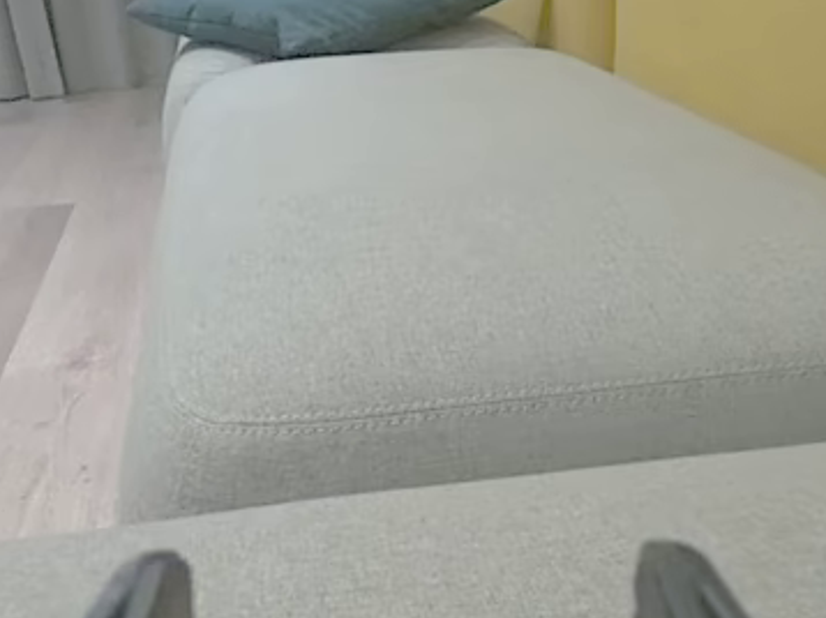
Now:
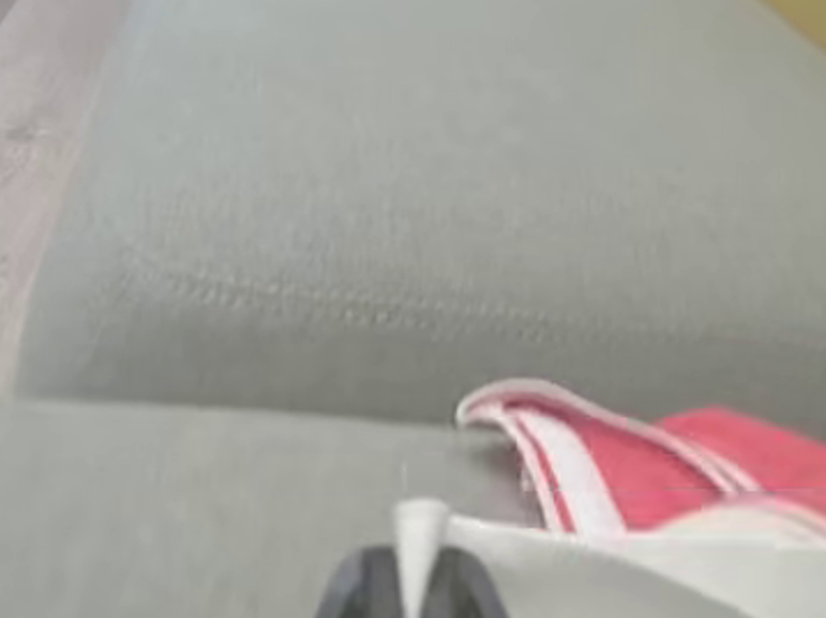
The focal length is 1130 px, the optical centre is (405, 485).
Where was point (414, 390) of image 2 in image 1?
[430, 470]
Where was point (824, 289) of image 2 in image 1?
[752, 324]
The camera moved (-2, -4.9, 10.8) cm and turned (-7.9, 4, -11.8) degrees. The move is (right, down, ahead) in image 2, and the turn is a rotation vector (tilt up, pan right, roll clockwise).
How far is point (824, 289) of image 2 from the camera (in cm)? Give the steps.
Same point in image 1: (752, 324)
Lens distortion: small
Without the rotation = (752, 324) rotated by (7.9, -4, 11.8) degrees = (717, 235)
Parallax in x = 717 - 824 = -107 px
Pixels from centre = 717 - 405 = 312 px
Depth = (focal length * move right - pixels from centre * move ahead) / parallax = (1130 * (-2) - 312 * 10.8) / (-107) = (-2260 - 3369.6) / (-107) = -5629.6 / (-107) = 52.6 cm
